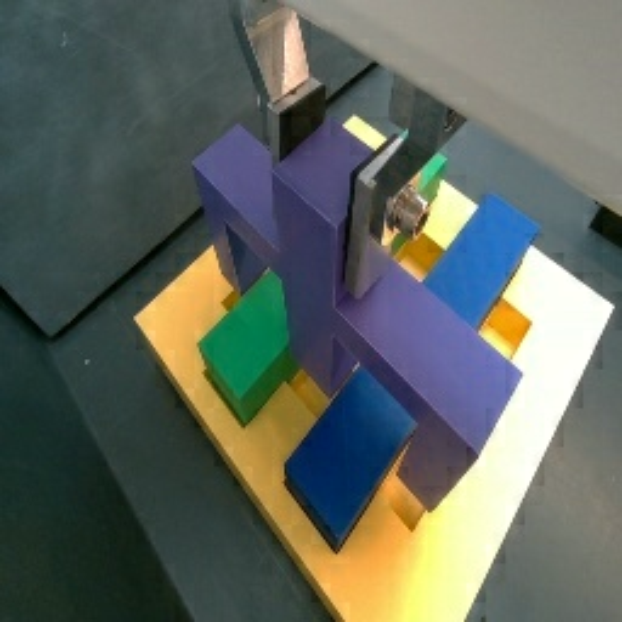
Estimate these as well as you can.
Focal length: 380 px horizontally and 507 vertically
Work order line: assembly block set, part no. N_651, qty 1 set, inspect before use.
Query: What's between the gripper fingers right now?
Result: The upright part of a purple block-shaped piece is between the fingers.
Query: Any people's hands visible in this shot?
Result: No, none visible.
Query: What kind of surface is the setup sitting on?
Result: It's sitting on a dark grey, flat surface.
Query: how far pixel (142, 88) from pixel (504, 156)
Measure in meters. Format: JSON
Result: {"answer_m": 0.360}
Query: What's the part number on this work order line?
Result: The part number is N_651.
